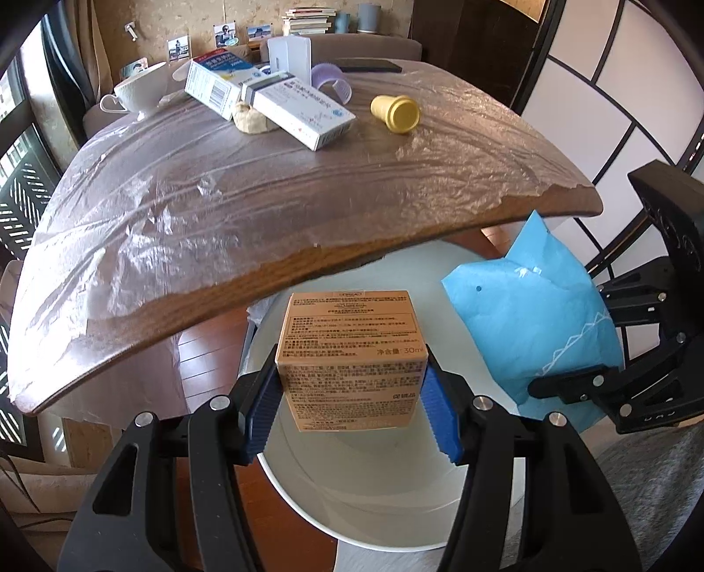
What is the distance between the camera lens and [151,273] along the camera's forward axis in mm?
121

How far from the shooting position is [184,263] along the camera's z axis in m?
0.127

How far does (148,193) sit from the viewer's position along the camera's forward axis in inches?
6.00

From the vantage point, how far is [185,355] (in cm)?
83.6

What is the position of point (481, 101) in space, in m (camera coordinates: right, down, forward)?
(0.200, -0.282, 0.301)

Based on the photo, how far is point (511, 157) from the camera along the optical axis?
8.47 inches

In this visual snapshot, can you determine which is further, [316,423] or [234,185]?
[234,185]

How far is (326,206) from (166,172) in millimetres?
139

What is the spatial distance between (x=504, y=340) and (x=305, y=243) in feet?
0.469

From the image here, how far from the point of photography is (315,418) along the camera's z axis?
0.120 metres

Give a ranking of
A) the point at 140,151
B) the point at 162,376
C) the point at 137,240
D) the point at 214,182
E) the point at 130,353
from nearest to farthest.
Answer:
1. the point at 130,353
2. the point at 137,240
3. the point at 214,182
4. the point at 140,151
5. the point at 162,376

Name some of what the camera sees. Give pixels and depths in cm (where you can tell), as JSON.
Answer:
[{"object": "round white bin", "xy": [387, 510]}, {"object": "white teacup", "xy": [141, 89]}, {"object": "table", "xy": [273, 268], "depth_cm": 13.5}, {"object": "small tan cardboard box", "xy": [352, 356], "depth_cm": 10.4}, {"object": "yellow cap", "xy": [396, 112], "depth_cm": 18.9}, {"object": "lilac cup", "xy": [332, 83]}]

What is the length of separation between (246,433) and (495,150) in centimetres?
29.2

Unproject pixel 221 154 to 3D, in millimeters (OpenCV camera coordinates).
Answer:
(-100, -104, 176)

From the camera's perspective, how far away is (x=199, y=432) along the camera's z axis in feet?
0.193

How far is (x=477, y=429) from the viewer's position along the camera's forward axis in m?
0.067

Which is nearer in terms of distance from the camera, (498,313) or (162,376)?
(498,313)
